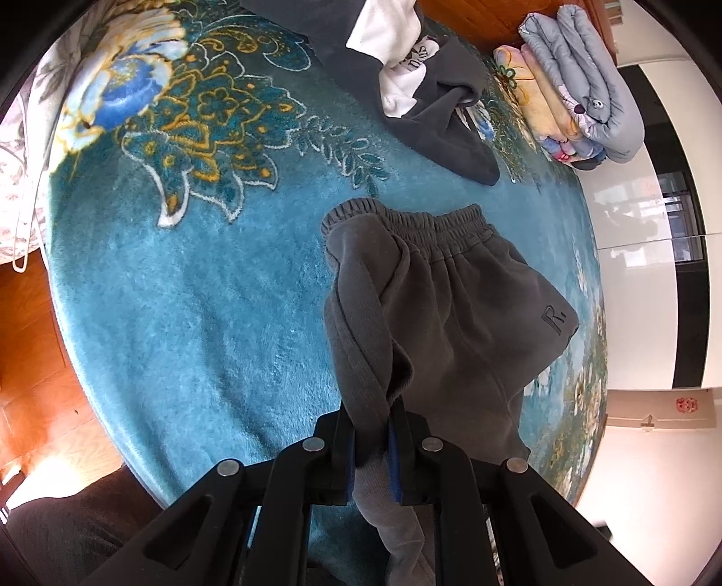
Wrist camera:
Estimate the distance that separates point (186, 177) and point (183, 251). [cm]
approximately 5.4 cm
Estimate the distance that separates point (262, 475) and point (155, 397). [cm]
approximately 11.3 cm
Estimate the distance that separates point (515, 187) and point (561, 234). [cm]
approximately 31.2 cm
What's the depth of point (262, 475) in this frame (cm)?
approximately 6.8 cm
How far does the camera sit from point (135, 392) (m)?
approximately 0.120 m
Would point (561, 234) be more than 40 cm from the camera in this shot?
yes
